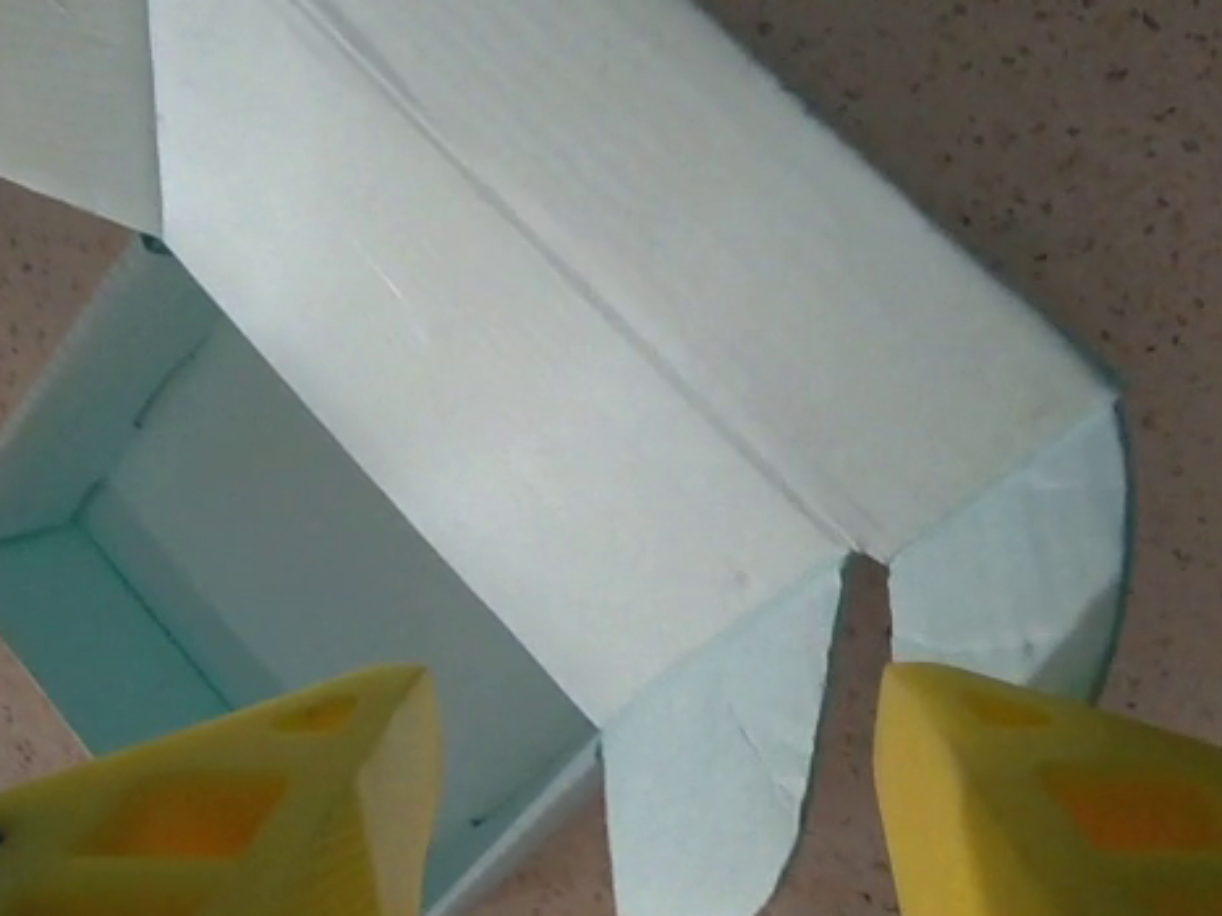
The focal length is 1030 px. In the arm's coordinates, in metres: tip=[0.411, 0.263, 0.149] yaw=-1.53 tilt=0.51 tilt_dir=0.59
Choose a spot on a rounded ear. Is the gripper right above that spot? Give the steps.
Rounded ear: pixel (1029, 571)
Where the gripper would land: (744, 589)
Offset right in the image ≈ 0.033 m
Offset up in the image ≈ 0.011 m
Image right, in the arm's axes = (cos(yaw), sin(yaw)) = (cos(-1.53), sin(-1.53)) = (0.041, -0.999)
Image up, in the arm's axes = (-sin(yaw), cos(yaw)) = (0.999, 0.041)
Move = offset right · image right + offset up · image up = 0.033 · (0.041, -0.999) + 0.011 · (0.999, 0.041) = (0.012, -0.033) m
Goal = tip + move = (0.411, 0.263) + (0.012, -0.033) = (0.423, 0.230) m
Distance to move = √(0.012² + (-0.033)²) = 0.035 m
Lined up (within 0.02 m)? 0.035 ≥ 0.02, so no
